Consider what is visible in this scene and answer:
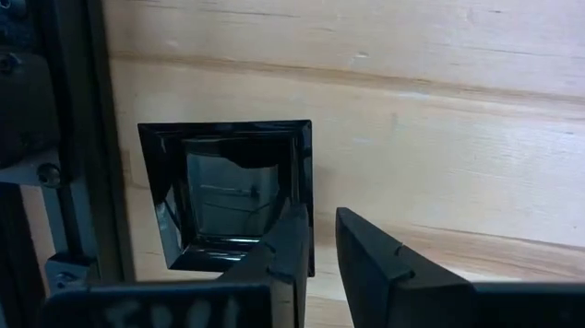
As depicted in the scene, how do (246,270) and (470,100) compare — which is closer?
(246,270)

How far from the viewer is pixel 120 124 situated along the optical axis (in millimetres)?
127

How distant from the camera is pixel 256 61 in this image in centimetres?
11.1

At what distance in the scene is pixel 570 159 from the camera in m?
0.10

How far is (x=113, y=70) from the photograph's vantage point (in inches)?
4.75

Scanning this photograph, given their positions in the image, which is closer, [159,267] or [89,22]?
[89,22]

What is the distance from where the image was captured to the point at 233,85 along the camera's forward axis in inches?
4.53

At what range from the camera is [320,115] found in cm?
11.4

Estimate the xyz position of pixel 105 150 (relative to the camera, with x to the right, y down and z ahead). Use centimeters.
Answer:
(-7.7, -0.6, 12.3)

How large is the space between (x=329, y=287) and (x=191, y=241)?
6.6 cm

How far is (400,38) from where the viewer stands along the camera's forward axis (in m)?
0.10

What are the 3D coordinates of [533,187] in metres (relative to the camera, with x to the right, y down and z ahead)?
(0.090, 0.009, 0.110)

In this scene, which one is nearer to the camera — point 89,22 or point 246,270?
point 246,270

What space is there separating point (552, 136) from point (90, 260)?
0.603ft

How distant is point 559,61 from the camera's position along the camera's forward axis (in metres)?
0.10

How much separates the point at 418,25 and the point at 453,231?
0.08 meters

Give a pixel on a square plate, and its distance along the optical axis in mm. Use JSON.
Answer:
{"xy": [228, 186], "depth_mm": 119}

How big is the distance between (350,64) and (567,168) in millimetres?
87
